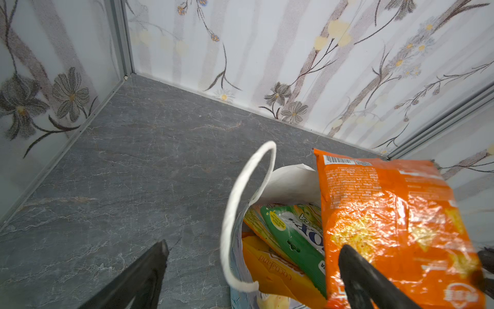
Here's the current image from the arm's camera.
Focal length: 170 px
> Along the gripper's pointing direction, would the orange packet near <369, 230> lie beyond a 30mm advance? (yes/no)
Yes.
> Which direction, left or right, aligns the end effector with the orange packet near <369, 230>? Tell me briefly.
Right, that's it.
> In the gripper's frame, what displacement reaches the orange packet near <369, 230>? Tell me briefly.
Shift 108mm right, 42mm down and 49mm forward.
